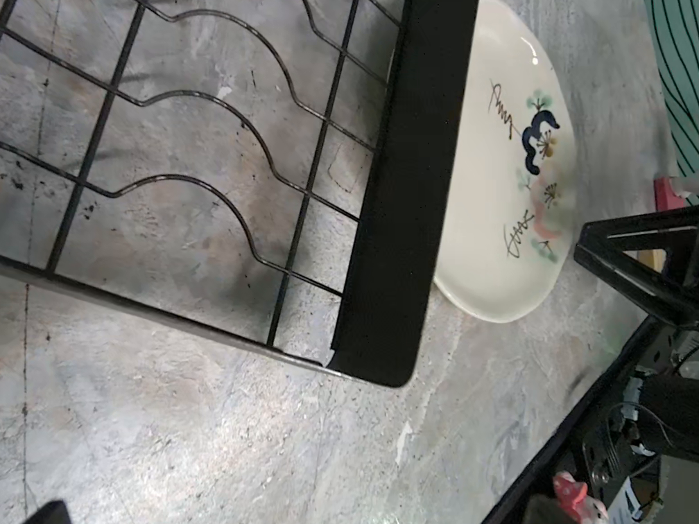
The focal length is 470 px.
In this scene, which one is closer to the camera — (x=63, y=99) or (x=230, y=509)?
(x=63, y=99)

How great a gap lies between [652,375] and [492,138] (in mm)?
255

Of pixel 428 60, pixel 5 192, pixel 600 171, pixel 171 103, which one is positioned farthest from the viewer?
pixel 600 171

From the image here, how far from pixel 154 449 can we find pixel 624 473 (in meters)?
0.403

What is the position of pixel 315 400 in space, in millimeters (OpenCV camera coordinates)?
(-19, 66, 240)

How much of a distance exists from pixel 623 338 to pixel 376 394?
1.013 ft

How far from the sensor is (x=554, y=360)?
389mm

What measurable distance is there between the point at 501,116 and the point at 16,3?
0.297 metres

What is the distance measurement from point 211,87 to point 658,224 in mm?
279

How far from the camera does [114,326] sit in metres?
0.177

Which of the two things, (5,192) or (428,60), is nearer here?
(5,192)

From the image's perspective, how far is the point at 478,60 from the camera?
0.333 meters

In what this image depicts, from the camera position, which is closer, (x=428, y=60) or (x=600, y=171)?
(x=428, y=60)

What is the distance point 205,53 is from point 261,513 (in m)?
0.199

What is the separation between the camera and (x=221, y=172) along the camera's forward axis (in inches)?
8.05

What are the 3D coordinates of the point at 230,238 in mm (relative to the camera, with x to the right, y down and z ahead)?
(-55, -10, 208)

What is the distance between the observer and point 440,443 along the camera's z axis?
0.988ft

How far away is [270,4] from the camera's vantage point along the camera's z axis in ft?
0.721

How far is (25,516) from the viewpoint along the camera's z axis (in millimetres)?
157

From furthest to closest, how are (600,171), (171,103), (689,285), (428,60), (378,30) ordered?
(600,171), (689,285), (378,30), (428,60), (171,103)

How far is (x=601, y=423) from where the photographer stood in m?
0.404

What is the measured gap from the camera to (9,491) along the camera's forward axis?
15.4cm

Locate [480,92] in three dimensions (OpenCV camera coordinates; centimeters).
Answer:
(8.8, -11.0, 33.4)
